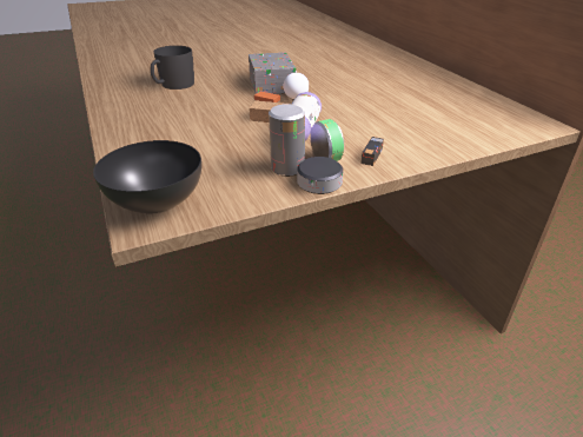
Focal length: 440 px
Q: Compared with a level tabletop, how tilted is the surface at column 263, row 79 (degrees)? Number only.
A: 90
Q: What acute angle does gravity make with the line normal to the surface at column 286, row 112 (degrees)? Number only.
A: 2
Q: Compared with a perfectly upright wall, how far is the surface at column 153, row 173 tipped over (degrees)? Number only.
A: 44
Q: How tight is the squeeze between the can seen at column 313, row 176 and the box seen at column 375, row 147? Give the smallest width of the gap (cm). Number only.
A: 7.0
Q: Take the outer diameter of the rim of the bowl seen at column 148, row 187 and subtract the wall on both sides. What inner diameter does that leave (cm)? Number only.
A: 16.4
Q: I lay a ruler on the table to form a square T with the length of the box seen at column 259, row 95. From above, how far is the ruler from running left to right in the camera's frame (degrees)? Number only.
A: 61
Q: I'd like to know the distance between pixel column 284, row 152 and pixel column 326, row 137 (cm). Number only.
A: 8.8
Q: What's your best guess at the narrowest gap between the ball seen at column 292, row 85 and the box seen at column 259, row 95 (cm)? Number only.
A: 1.5
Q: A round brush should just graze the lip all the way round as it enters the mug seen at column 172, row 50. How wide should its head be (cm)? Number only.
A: 9.8
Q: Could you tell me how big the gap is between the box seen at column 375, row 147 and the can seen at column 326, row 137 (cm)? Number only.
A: 3.9
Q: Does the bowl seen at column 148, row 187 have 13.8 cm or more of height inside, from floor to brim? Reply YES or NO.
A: NO
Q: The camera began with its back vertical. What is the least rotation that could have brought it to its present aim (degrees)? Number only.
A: 37
